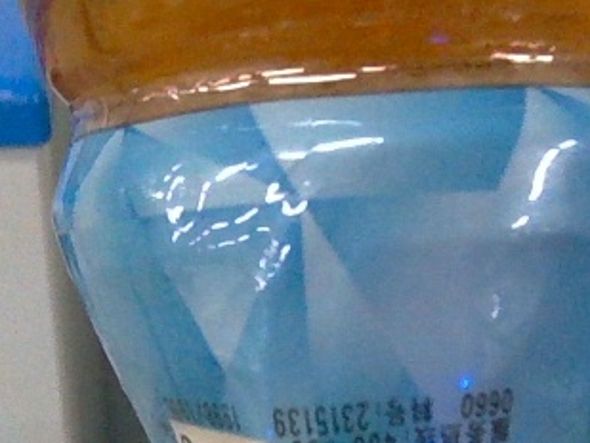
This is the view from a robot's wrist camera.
depth of pixel [545, 279]:
6 centimeters
relative depth pixel [35, 308] wrt pixel [195, 264]:
27 centimeters
camera depth of pixel [205, 37]:
7 centimeters
pixel [484, 130] z-depth:
6 centimeters
pixel [485, 62] camera range:
7 centimeters
depth to pixel [113, 319]:
7 centimeters
dist pixel [485, 62] to pixel [545, 279]:
2 centimeters
distance pixel [195, 264] to pixel [205, 37]:
2 centimeters
